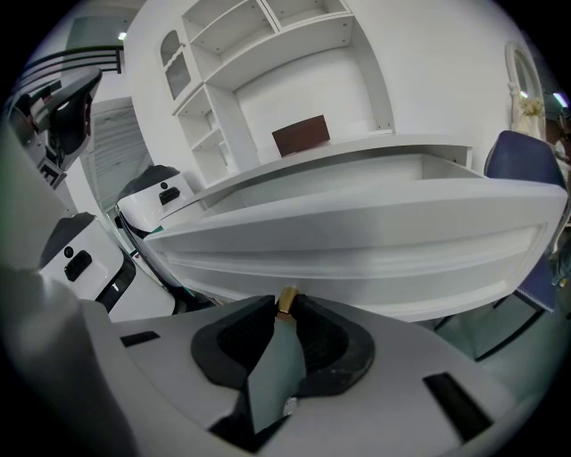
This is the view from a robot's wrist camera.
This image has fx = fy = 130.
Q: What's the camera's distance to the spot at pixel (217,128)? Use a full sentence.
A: The depth of the spot at pixel (217,128) is 0.503 m.
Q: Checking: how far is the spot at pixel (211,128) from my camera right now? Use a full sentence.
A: Measured from the camera, the spot at pixel (211,128) is 0.716 m away.
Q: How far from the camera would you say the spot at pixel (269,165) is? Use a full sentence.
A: From where the picture was taken, the spot at pixel (269,165) is about 0.203 m away.
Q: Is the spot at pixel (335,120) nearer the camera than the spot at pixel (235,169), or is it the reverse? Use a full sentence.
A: Comparing the spot at pixel (335,120) and the spot at pixel (235,169), the smaller distance from the camera belongs to the spot at pixel (335,120).
